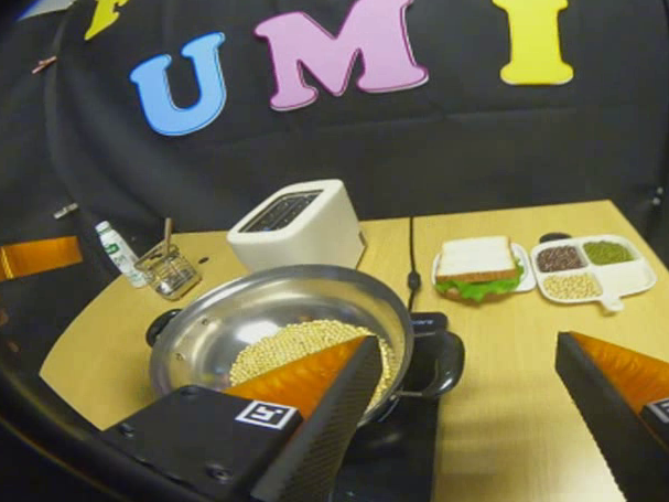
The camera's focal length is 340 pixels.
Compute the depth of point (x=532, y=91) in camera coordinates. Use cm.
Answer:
about 54.1 cm
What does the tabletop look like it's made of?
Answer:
Light-coloured wood
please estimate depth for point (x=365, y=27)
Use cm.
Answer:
about 57.3 cm
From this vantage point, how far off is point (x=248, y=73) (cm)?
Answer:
about 71.9 cm
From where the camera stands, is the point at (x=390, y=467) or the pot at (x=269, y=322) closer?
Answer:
the point at (x=390, y=467)
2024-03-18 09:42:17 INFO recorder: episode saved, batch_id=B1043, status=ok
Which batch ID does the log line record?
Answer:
B1043
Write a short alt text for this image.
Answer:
Gripper at a table with a pan and toaster
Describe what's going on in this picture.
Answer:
A black and orange gripper is held over a light wooden table, in front of a metal pan containing pale yellow beans or grains. Behind and beside the pan are a white toaster, a sandwich with lettuce, a divided white dish of grains or beans, a bottle and a small wire basket. A black cloth with large colourful letters hangs at the back.
